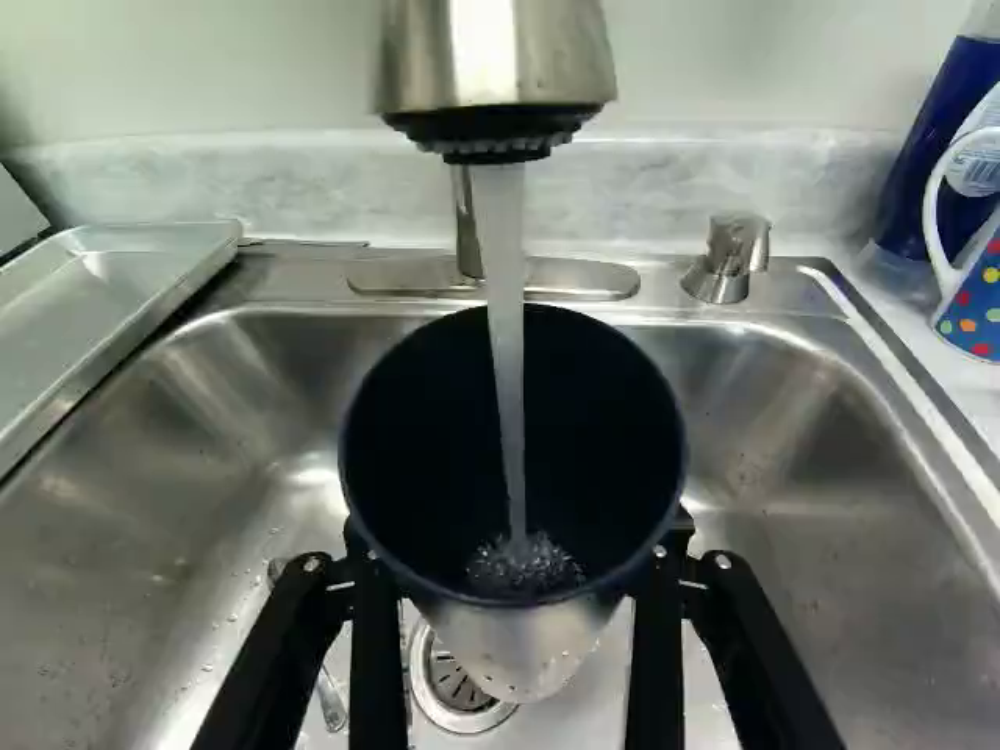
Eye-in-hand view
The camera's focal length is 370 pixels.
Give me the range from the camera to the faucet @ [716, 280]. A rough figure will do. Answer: ~30 centimeters
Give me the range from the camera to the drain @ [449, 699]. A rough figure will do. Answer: ~30 centimeters
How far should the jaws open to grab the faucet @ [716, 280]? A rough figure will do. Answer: ~4 centimeters
